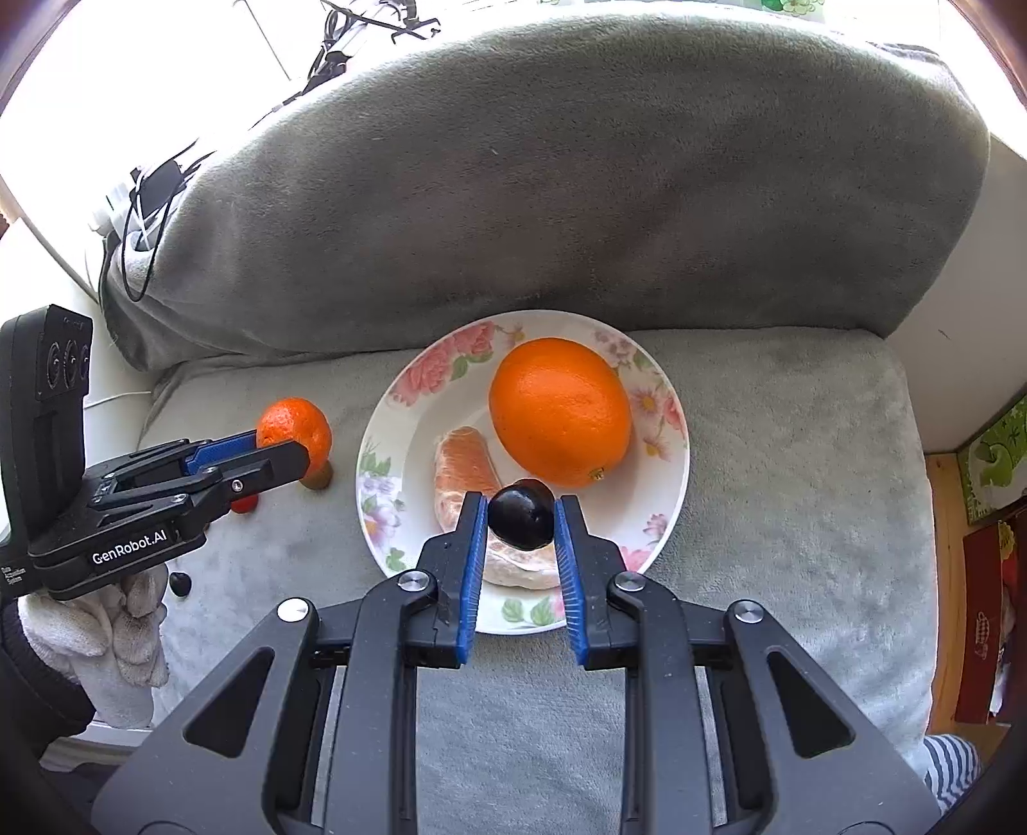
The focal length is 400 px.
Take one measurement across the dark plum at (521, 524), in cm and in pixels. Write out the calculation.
Actual span ≈ 2.4 cm
Edges: (521, 480), (521, 550)
Span in the image = 550 - 480 = 70 px
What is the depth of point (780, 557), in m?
0.160
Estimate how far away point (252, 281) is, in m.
0.216
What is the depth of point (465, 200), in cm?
17.8
